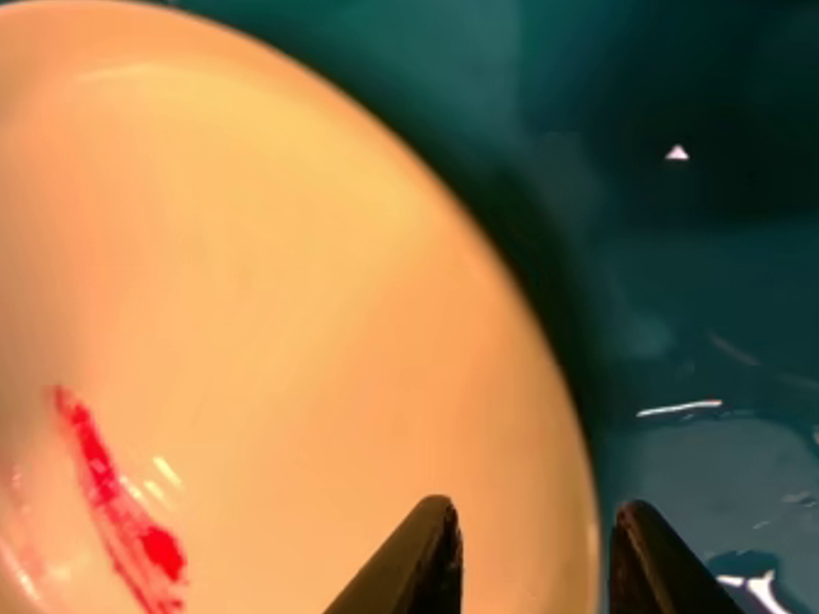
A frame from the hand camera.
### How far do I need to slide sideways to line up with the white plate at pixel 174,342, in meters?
0.079 m to the left.

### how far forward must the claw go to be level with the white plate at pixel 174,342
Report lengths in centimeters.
~7.8 cm.

